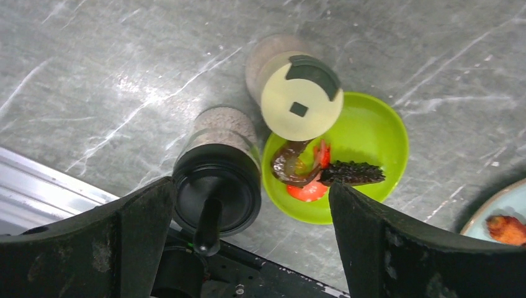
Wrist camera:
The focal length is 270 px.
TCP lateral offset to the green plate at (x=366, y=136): 11 cm right
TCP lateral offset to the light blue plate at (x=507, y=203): 30 cm right
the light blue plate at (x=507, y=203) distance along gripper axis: 7 cm
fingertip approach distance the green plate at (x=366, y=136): 10 cm
